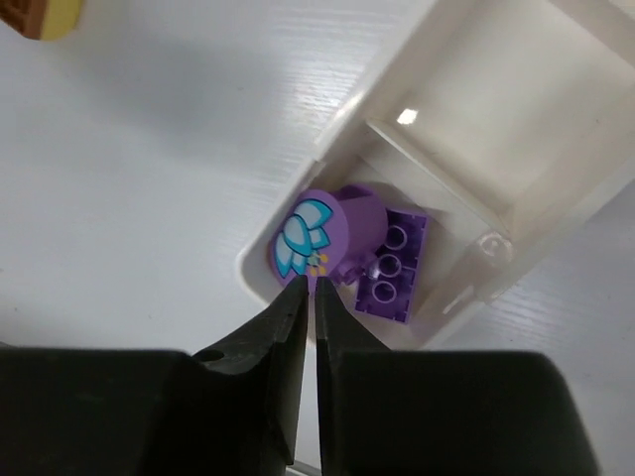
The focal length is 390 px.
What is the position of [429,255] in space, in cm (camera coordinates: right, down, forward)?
(5.8, 1.1, 21.9)

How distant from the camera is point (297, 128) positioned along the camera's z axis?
227 mm

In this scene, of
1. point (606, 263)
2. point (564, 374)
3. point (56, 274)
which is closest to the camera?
point (606, 263)

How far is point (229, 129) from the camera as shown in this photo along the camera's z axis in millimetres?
241

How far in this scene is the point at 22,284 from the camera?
0.345m

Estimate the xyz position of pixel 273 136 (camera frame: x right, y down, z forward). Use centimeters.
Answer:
(-3.2, -5.9, 23.3)

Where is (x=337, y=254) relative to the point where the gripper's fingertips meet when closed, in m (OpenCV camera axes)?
(0.011, -0.010, 0.029)

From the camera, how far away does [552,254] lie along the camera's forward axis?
7.95 inches

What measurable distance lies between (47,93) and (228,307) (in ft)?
0.664

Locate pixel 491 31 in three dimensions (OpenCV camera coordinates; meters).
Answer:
(0.077, -0.095, 0.180)

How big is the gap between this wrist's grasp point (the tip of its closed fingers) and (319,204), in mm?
45

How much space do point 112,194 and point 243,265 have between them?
6.05 inches

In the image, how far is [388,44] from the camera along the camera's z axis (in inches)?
5.66

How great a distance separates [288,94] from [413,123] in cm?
7.4

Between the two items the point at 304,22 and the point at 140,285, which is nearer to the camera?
the point at 304,22

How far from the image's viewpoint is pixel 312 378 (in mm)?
42

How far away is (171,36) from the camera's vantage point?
0.773ft

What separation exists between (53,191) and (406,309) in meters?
0.283

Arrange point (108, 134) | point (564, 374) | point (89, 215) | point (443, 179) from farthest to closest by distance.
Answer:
point (89, 215)
point (108, 134)
point (564, 374)
point (443, 179)

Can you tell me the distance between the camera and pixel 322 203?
17.8cm

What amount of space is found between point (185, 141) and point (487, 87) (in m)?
0.183

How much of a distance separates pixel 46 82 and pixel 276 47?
18.1 cm

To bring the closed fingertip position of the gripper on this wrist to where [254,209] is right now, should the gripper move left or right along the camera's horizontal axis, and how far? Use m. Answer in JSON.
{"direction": "left", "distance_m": 0.040}

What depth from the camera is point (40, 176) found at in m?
0.302

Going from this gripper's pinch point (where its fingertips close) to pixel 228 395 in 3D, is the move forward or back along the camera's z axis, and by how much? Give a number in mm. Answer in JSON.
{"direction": "back", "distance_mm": 105}

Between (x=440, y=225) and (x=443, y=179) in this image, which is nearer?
(x=443, y=179)
